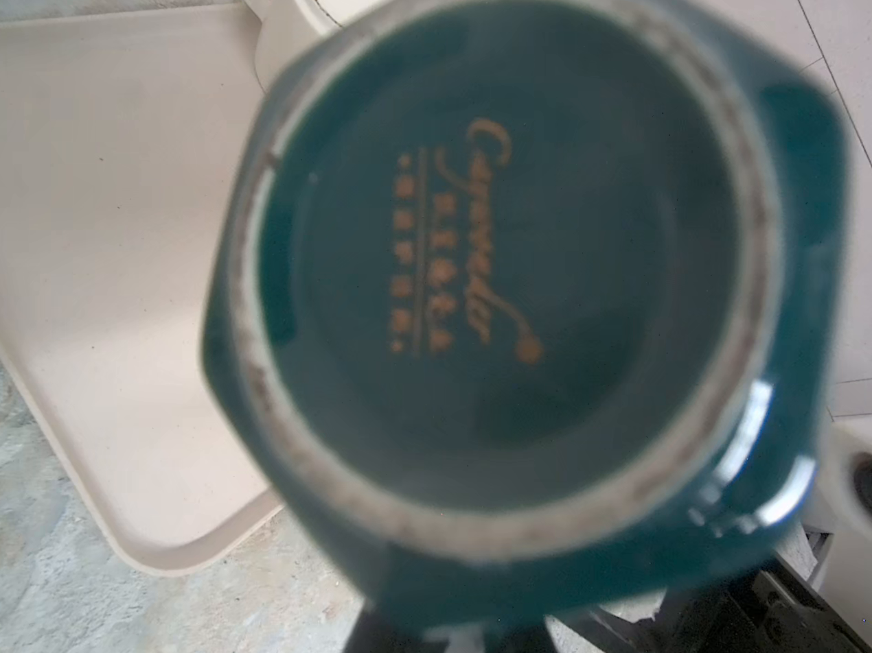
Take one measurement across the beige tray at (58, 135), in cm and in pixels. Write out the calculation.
Real size: about 23.8 cm
Edges: (50, 20), (87, 504)
Size in the image = sqrt((87 - 50)^2 + (504 - 20)^2) = 485 px
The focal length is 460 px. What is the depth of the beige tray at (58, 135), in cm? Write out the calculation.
Distance from the camera = focal length * real size / size in the image = 460 * 23.8 / 485 = 22.6 cm
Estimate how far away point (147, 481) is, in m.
0.222
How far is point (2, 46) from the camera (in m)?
0.237
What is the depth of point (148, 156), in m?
0.260
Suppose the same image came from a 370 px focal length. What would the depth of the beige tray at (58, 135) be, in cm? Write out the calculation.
Distance from the camera = focal length * real size / size in the image = 370 * 23.8 / 485 = 18.2 cm
